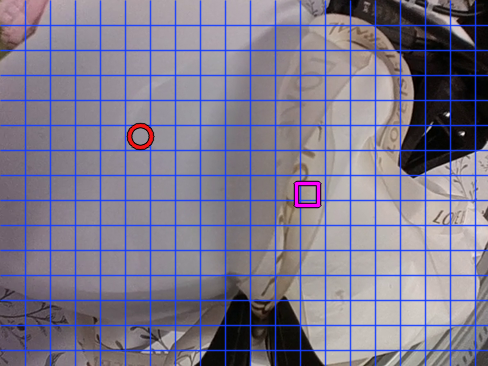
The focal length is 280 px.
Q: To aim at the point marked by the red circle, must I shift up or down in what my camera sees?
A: Up, as the camera sees it.
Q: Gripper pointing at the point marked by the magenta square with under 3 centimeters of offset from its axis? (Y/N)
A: N.
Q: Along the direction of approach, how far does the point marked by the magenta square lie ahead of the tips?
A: Looks like 1.5 centimeters.
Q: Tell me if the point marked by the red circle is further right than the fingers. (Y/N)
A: N.
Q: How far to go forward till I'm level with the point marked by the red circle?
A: 6.0 centimeters forward.
